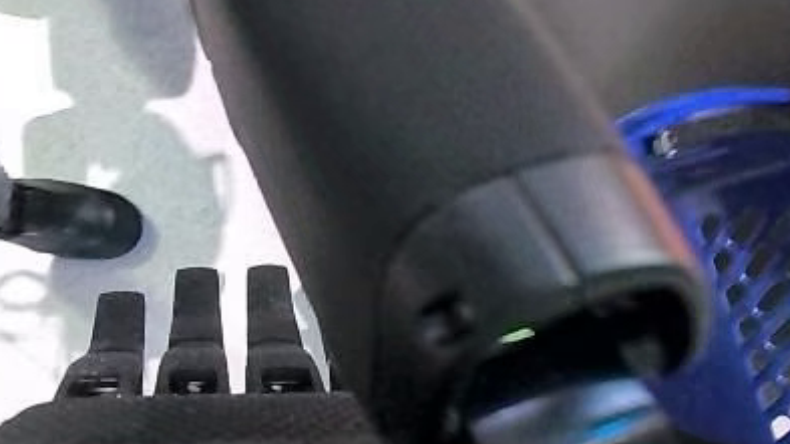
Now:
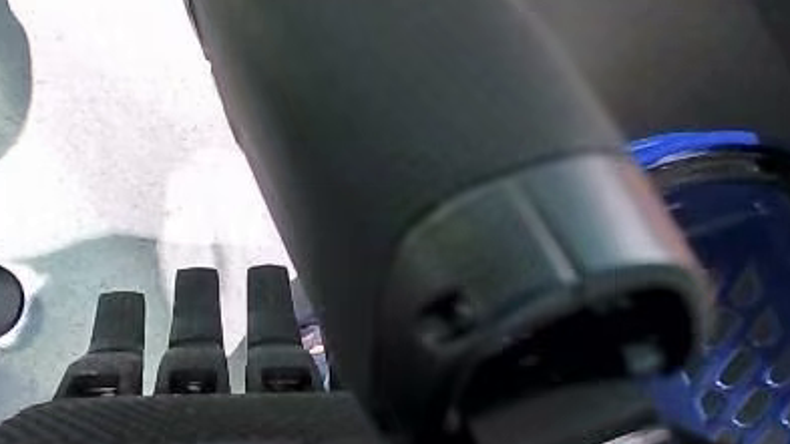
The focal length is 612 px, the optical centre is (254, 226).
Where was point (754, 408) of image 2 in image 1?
[783, 336]
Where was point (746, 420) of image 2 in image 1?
[775, 347]
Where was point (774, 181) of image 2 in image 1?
out of view
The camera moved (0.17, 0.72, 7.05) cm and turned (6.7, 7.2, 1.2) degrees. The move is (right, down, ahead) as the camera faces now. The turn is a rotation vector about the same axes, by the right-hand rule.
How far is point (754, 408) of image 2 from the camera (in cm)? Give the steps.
Match in image 1: (783, 336)
Lens distortion: small
Without the rotation = (783, 336) rotated by (-6.7, -7.2, -1.2) degrees = (675, 388)
Shift in x = 675 - 754 = -79 px
Pixels from centre = 675 - 254 = 421 px
Depth = (focal length * move right - pixels from centre * move ahead) / shift = (612 * 0.17 - 421 * 7.05) / (-79) = (104.04 - 2968.05) / (-79) = -2864.01 / (-79) = 36.3 cm
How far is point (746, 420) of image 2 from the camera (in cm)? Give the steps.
Match in image 1: (775, 347)
Lens distortion: small
Without the rotation = (775, 347) rotated by (-6.7, -7.2, -1.2) degrees = (669, 399)
Shift in x = 669 - 746 = -77 px
Pixels from centre = 669 - 254 = 415 px
Depth = (focal length * move right - pixels from centre * move ahead) / shift = (612 * 0.17 - 415 * 7.05) / (-77) = (104.04 - 2925.75) / (-77) = -2821.71 / (-77) = 36.6 cm
